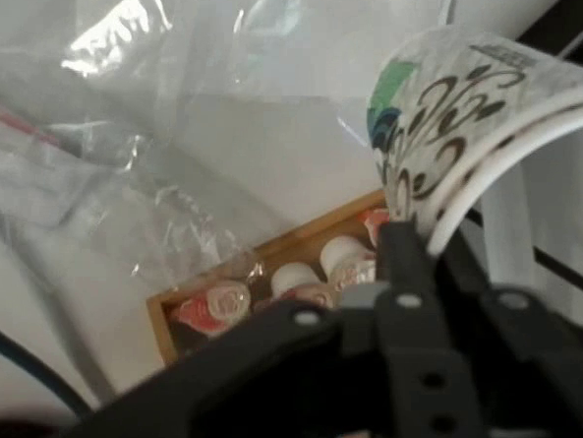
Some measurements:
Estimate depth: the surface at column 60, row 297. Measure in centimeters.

Approximately 37.5cm.

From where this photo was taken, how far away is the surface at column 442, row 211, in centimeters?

The depth is 15.4cm.

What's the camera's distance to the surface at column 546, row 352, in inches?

Roughly 4.2in.

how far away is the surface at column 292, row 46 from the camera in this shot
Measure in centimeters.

Close to 34.8cm.

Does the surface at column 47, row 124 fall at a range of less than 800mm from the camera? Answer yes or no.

yes

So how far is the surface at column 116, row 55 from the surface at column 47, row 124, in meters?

Approximately 0.044m.

